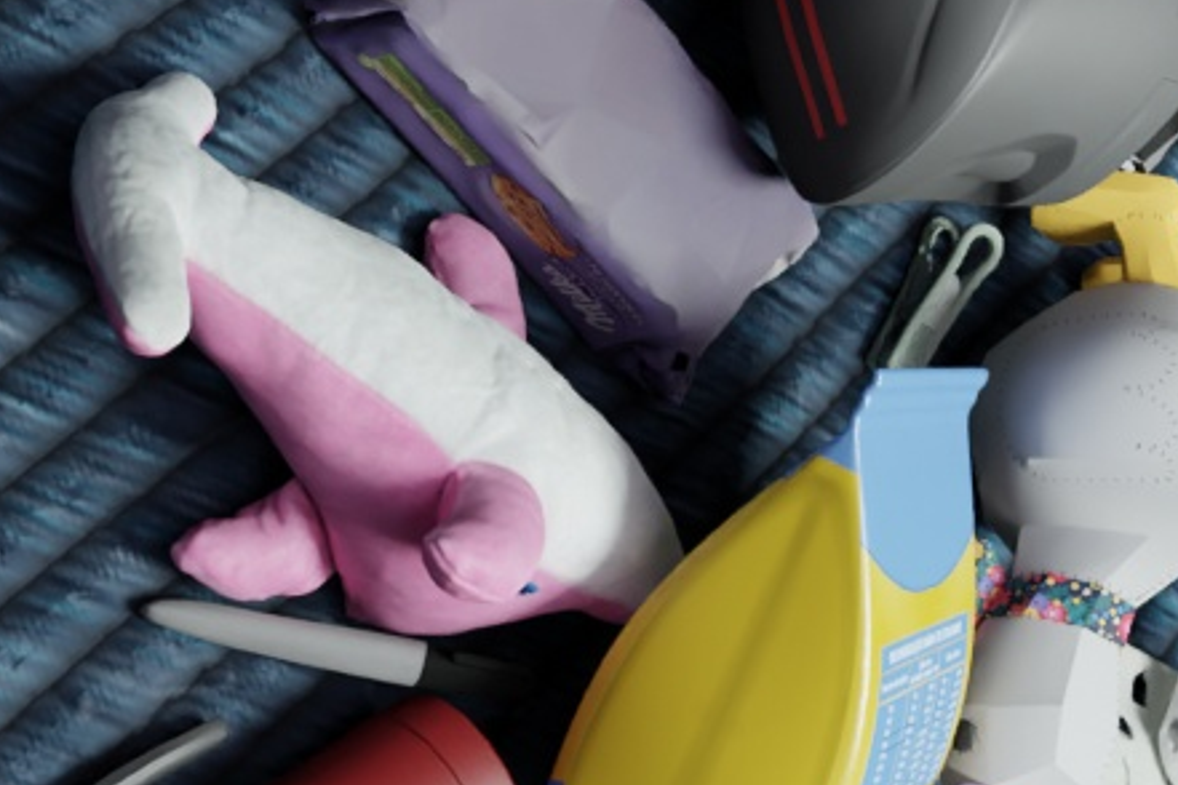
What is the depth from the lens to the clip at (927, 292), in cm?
101.7
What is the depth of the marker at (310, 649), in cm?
82.6
